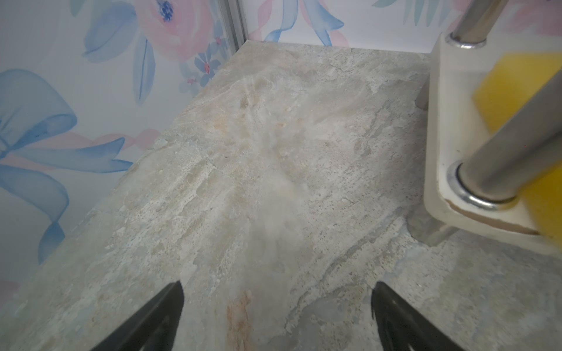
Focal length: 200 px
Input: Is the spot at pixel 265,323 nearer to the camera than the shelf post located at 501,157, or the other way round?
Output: the shelf post located at 501,157
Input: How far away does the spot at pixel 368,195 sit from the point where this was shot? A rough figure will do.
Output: roughly 18 centimetres
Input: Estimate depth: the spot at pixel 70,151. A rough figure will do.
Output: roughly 23 centimetres
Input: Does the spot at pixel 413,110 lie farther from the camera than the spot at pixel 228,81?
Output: no
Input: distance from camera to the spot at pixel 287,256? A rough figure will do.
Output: roughly 16 centimetres
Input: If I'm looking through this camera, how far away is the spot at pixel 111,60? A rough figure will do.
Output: roughly 24 centimetres
